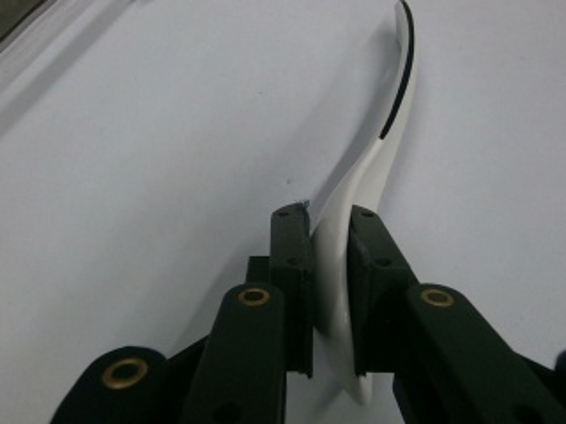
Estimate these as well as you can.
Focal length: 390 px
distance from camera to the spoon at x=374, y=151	12 centimetres
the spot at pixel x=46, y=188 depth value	14 centimetres
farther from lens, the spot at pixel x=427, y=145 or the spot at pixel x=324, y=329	The spot at pixel x=427, y=145
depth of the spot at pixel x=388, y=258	8 centimetres
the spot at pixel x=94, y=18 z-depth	17 centimetres
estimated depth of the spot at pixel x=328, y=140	14 centimetres
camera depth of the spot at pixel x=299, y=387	10 centimetres
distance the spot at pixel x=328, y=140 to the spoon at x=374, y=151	2 centimetres
